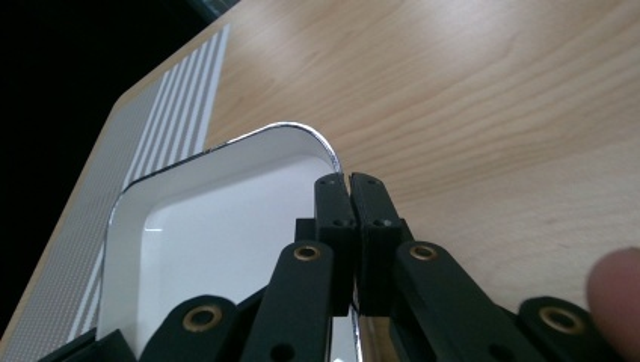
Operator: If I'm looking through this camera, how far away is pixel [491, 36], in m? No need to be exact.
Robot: roughly 0.19 m
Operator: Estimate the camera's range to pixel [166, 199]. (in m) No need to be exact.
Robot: roughly 0.21 m
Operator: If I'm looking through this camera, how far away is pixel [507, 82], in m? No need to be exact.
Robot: roughly 0.17 m
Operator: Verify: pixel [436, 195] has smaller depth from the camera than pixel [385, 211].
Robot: no
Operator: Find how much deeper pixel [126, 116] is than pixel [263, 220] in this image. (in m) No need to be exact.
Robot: roughly 0.37 m
